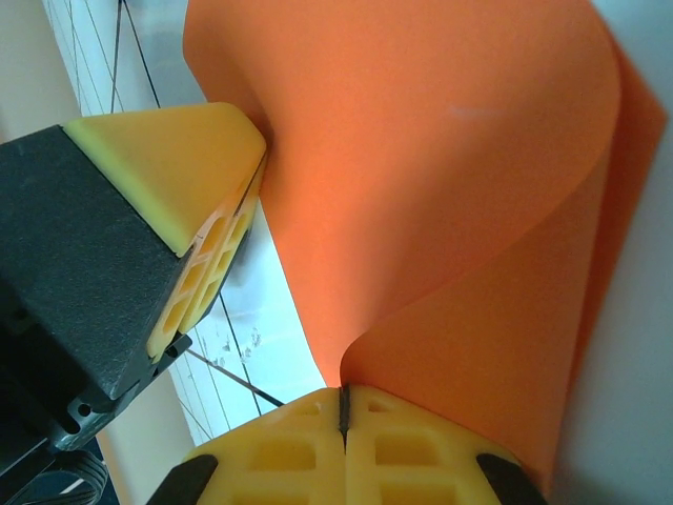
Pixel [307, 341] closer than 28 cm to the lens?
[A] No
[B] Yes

[B] Yes

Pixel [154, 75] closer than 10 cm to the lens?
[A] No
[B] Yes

[A] No

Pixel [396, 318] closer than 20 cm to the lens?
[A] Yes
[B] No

[A] Yes

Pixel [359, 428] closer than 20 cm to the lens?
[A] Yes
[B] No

[A] Yes

